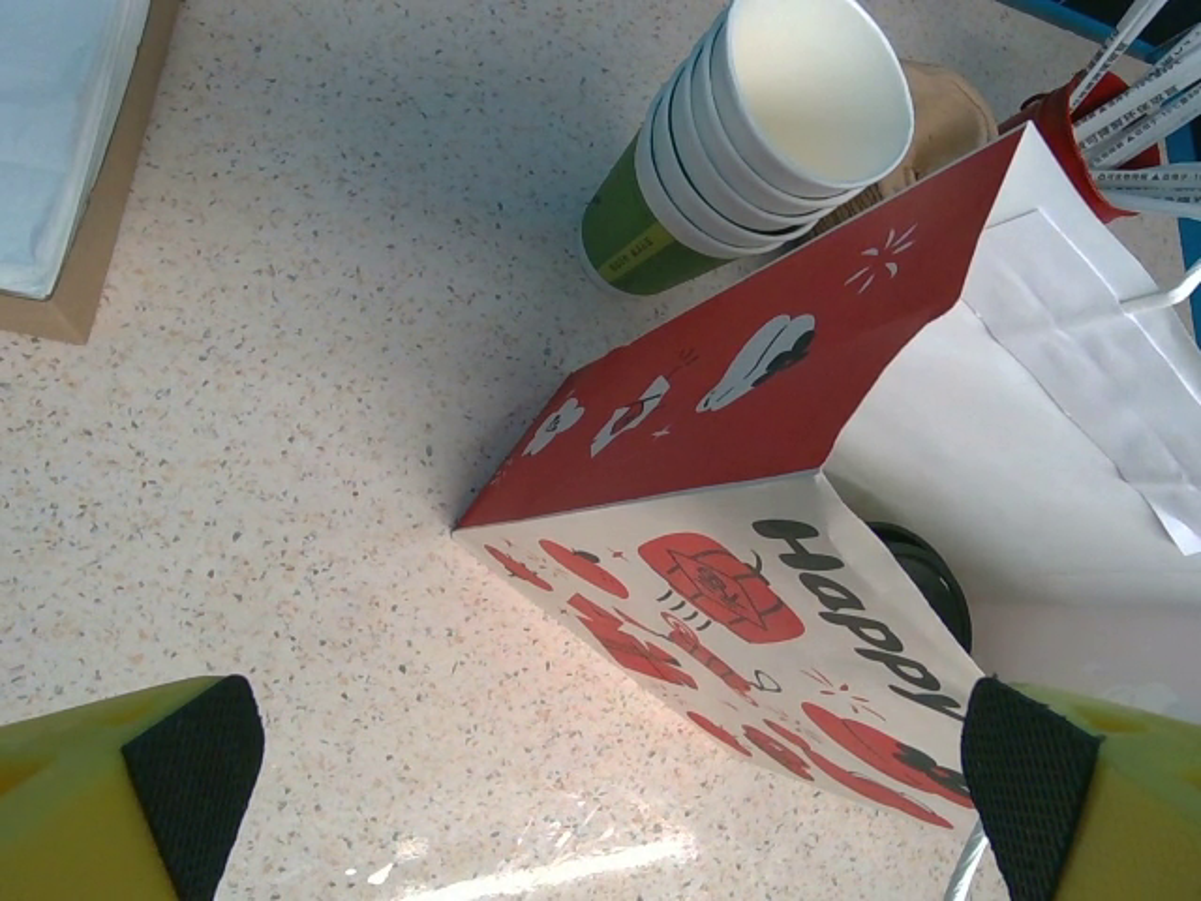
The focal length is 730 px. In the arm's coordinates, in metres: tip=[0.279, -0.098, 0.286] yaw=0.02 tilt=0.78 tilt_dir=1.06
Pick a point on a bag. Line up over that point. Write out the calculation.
Bag: at (668, 515)
Going straight down, the gripper lands at: (349, 621)
Error right in the image ~ 0.050 m
Error up in the image ~ 0.033 m
Image right, in the arm's axes = (cos(yaw), sin(yaw)) = (cos(0.02), sin(0.02)) = (1.000, 0.020)
Image up, in the arm's axes = (-sin(yaw), cos(yaw)) = (-0.020, 1.000)
Move = error right * image right + error up * image up = 0.050 * (1.000, 0.020) + 0.033 * (-0.020, 1.000) = (0.049, 0.034) m
Target = tip + move = (0.279, -0.098) + (0.049, 0.034) = (0.328, -0.064) m
Length of the move = sqrt(0.049**2 + 0.034**2) = 0.060 m
Lined up already (within 0.02 m)? 0.060 >= 0.02, so no
